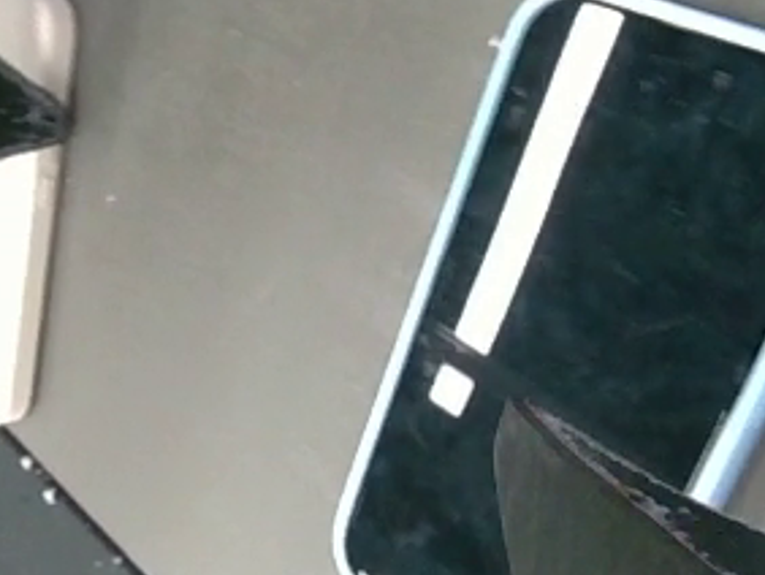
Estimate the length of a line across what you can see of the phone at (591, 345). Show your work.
True size ≈ 7.7 cm
Edges: (427, 263), (764, 432)
Size in the image = √((764 − 427)² + (432 − 263)²) = 377 px
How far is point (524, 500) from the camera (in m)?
0.135
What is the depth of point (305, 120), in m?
0.276
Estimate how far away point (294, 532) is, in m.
0.290
